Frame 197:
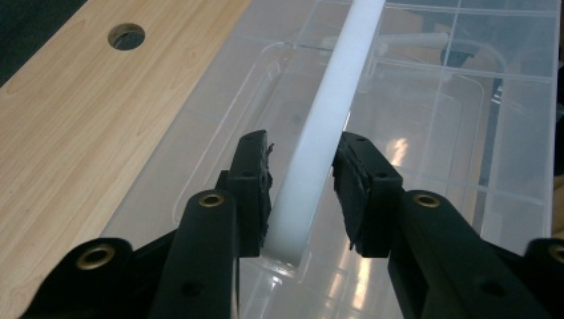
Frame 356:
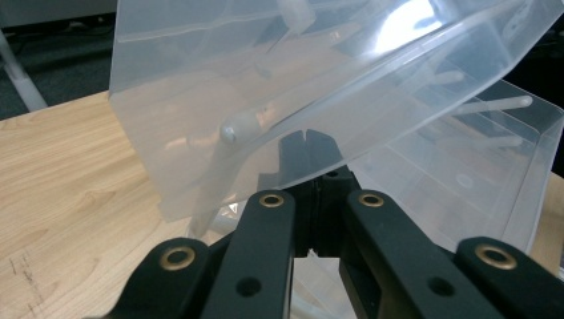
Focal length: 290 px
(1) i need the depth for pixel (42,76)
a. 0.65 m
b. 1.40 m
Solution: b
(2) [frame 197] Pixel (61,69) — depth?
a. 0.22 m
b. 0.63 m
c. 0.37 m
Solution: c
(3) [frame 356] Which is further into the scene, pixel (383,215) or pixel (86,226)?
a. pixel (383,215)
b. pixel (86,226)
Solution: b
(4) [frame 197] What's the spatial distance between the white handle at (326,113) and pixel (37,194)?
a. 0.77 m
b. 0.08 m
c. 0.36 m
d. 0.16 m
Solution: c
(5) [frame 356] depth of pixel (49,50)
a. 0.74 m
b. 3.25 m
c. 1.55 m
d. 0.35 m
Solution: c
